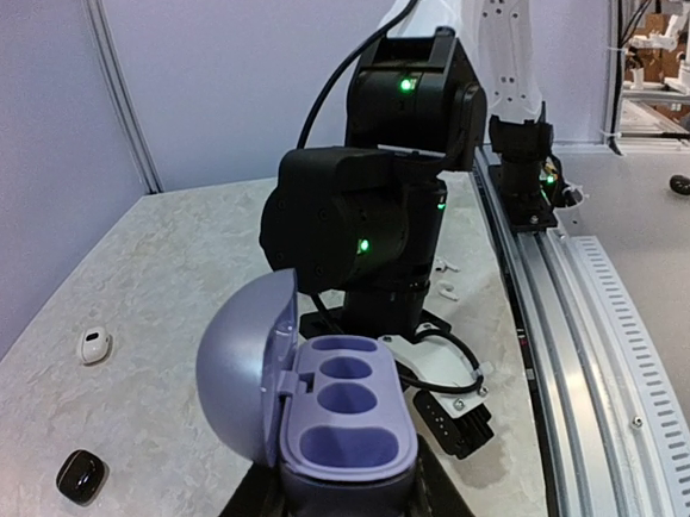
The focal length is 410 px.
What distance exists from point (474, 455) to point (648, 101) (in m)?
1.178

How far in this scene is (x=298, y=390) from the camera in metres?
0.087

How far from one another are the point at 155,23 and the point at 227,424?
87.4 centimetres

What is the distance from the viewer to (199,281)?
1.774 ft

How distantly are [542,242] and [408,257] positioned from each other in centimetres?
32.2

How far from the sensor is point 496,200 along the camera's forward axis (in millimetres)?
580

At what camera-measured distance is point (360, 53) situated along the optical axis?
24.3 cm

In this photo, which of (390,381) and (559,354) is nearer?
(390,381)

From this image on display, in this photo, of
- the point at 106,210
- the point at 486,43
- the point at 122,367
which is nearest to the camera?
the point at 486,43

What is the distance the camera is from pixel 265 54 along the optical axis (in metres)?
0.697

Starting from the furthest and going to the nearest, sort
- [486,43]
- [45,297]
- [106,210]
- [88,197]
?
[106,210], [88,197], [45,297], [486,43]

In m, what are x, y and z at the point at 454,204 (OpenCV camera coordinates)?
(0.165, -0.081, 0.592)

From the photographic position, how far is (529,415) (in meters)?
0.303

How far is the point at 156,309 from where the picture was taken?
19.81 inches

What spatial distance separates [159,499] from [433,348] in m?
0.269

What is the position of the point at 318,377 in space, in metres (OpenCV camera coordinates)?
(-0.006, 0.027, 0.091)

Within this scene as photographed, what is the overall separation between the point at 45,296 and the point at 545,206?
2.698 feet

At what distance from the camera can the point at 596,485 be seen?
23.7cm

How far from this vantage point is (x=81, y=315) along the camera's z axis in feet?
1.702

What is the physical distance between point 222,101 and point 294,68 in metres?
0.173

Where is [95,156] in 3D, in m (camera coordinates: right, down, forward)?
(-0.519, -0.208, 0.717)

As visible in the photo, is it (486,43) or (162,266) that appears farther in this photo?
(162,266)
